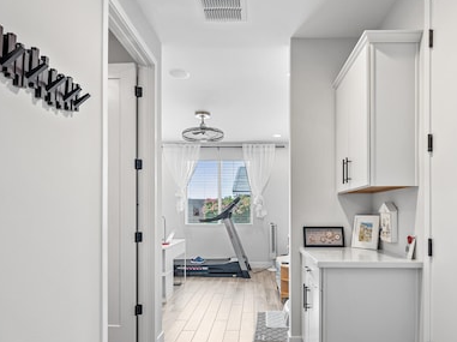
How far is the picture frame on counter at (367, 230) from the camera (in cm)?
300.8
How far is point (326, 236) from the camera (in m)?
3.156
